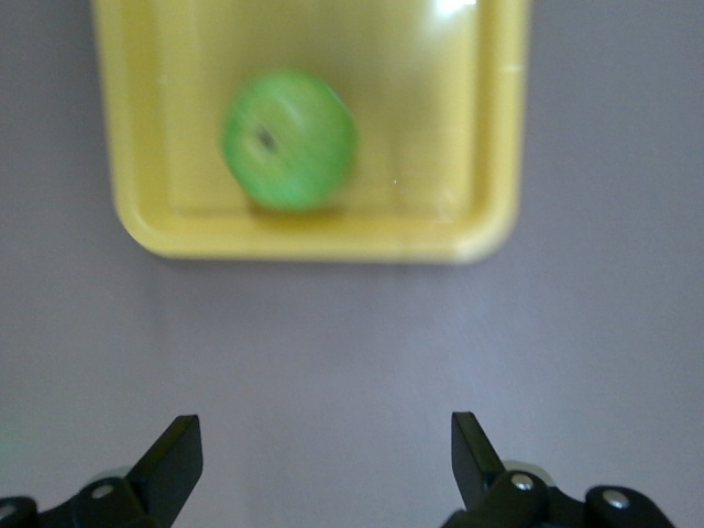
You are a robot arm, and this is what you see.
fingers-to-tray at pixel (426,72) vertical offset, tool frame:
17.2cm up.
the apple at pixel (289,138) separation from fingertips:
14.0cm.
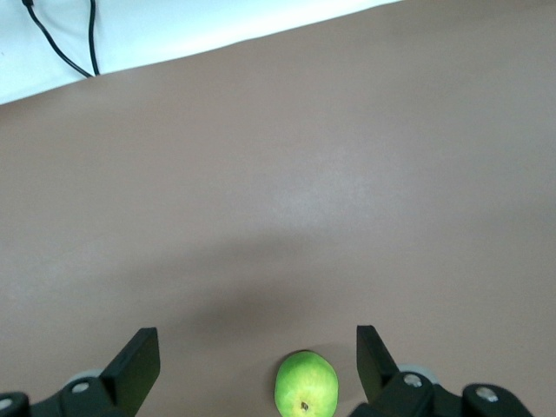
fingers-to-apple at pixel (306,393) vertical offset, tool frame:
17.2cm down.
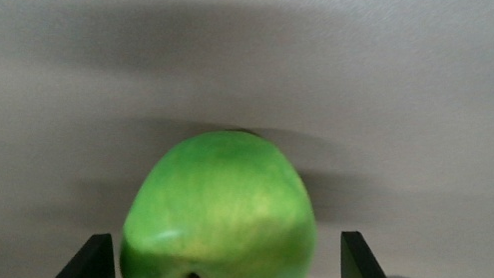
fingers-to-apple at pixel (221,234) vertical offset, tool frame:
1.9cm up.
